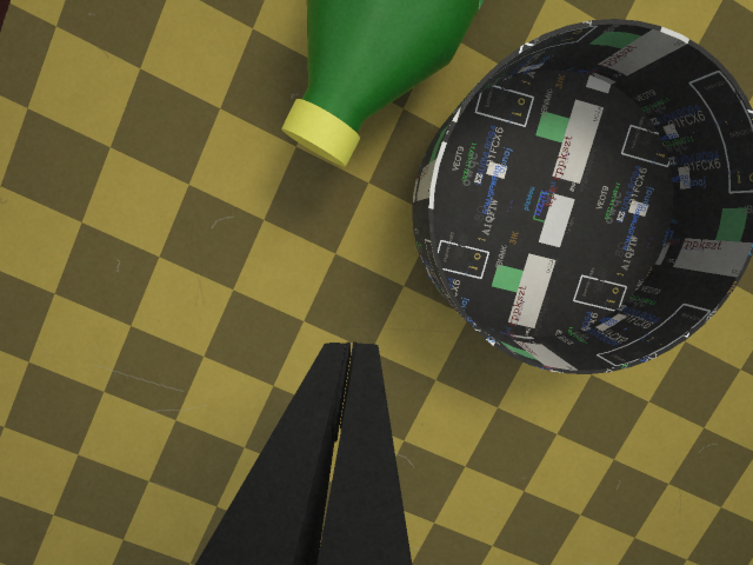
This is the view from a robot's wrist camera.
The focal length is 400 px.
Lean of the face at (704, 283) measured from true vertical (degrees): 1
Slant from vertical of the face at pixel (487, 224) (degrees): 90
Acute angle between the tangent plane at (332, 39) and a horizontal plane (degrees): 37
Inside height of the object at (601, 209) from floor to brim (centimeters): 4.6
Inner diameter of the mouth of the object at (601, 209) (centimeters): 13.7
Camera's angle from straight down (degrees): 10
